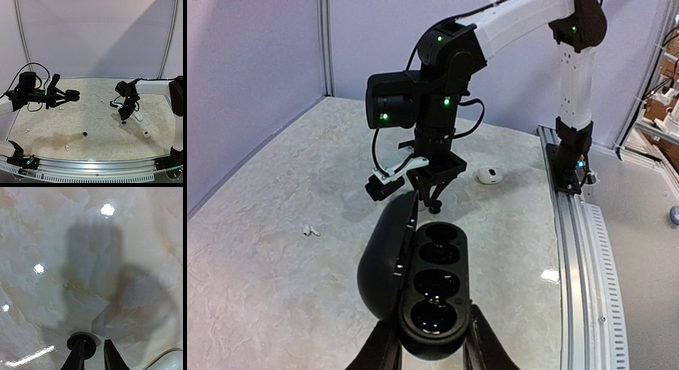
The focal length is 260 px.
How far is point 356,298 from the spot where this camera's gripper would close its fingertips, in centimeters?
28.4

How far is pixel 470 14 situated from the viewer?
0.300 metres

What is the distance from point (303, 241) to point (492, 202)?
355 millimetres

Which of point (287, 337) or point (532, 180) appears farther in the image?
point (532, 180)

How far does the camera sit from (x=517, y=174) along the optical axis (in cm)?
57.8

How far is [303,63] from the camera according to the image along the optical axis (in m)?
0.692

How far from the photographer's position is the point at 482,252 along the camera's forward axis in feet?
1.350

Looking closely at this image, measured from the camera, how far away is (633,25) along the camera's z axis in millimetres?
488

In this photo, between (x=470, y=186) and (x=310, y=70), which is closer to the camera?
(x=470, y=186)

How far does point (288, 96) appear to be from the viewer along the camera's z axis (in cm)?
67.4

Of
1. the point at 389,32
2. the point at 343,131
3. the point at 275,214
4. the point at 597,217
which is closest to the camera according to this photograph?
the point at 275,214

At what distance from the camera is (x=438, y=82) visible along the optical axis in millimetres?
303

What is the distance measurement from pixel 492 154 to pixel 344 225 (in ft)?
1.273

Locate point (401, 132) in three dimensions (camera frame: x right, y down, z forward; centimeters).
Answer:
(-7.7, -12.7, 66.8)

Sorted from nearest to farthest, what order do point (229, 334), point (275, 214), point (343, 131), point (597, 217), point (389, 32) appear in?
point (229, 334) < point (275, 214) < point (597, 217) < point (343, 131) < point (389, 32)

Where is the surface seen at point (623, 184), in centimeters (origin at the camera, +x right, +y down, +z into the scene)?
(54.0, 0.9, 59.7)

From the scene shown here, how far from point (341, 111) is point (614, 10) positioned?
849 mm

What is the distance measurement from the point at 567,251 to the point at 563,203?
0.426ft

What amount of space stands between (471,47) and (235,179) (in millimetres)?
548

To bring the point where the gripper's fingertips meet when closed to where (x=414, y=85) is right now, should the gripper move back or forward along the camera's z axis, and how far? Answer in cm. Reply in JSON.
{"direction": "forward", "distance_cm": 21.5}

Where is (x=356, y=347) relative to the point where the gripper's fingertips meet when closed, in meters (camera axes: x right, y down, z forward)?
(-0.095, 0.158, 0.186)

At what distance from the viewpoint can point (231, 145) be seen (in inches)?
19.93

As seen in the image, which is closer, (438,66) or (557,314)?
(438,66)

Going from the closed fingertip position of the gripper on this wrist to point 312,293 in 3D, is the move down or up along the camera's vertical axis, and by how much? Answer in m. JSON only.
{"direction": "down", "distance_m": 0.107}

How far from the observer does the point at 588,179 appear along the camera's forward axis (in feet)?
1.926

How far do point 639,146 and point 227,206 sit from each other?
51.78 inches

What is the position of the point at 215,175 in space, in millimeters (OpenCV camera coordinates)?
(-503, -14, 470)
